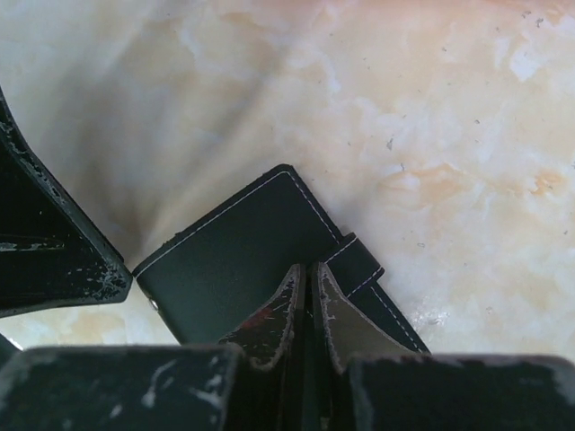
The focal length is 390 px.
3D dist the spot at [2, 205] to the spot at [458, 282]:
6.6 in.
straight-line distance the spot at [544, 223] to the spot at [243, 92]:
5.8 in.
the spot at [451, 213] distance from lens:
6.6 in.
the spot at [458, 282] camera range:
6.5 in.
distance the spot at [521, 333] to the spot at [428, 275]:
1.9 in.
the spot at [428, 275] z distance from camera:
6.5 in.
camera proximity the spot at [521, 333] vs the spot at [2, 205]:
The spot at [2, 205].
